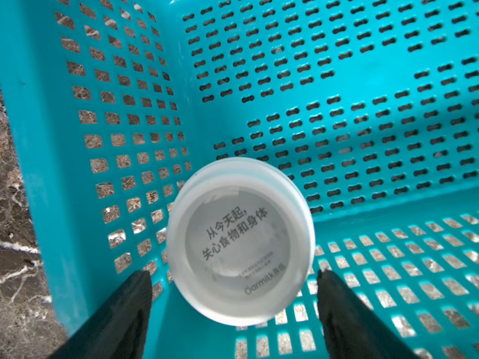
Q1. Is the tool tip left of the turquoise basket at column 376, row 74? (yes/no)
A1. Yes.

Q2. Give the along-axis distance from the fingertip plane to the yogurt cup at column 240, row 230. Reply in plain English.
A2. The axial distance from the jaws to the yogurt cup at column 240, row 230 is 1.8 cm.

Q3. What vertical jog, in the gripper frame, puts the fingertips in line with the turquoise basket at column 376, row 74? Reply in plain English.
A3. The up/down offset of the turquoise basket at column 376, row 74 from the tool axis, in the gripper's own frame, is 6.3 cm up.

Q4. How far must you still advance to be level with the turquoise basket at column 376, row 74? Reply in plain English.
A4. The forward offset of the turquoise basket at column 376, row 74 from the gripper's fingertips along the gripper's axis is 10.5 cm.

